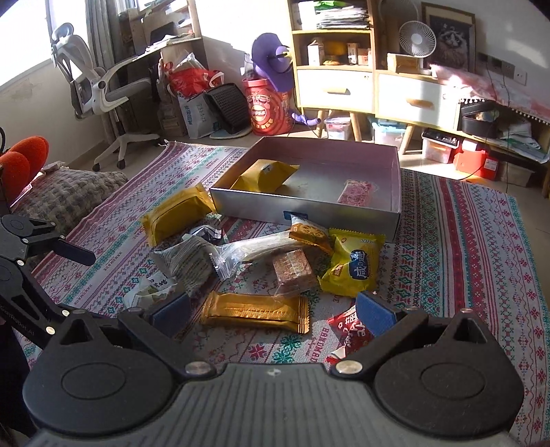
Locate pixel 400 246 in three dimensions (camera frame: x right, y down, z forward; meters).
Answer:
(0.154, 0.015, 0.283)

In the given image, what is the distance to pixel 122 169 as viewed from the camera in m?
1.420

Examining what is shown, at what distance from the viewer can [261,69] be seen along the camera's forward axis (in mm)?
1091

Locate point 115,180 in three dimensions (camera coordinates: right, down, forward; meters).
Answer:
(-0.387, -0.131, 0.534)

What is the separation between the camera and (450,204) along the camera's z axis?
12.89 inches

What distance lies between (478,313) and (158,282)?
14.04 inches

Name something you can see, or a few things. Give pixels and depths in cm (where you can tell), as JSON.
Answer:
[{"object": "gold bar", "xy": [254, 313], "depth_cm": 22.9}, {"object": "brown wafer block", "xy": [294, 272], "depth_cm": 24.9}, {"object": "yellow pouch", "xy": [354, 265], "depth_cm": 23.3}, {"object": "clear bag", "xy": [254, 249]}, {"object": "red packet", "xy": [347, 330], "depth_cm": 18.7}]

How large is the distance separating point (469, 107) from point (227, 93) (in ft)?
4.396

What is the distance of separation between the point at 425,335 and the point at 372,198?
0.308m

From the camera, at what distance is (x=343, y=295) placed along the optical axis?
0.231 metres

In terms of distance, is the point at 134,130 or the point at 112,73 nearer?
the point at 112,73

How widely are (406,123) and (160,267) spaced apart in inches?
46.05

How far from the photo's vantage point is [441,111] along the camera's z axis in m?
0.837

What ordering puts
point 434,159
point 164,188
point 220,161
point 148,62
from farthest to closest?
point 148,62, point 434,159, point 220,161, point 164,188

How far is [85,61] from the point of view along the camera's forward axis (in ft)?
3.036

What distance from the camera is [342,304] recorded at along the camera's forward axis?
0.237 meters

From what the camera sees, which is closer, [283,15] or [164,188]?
[164,188]

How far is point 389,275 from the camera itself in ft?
0.834
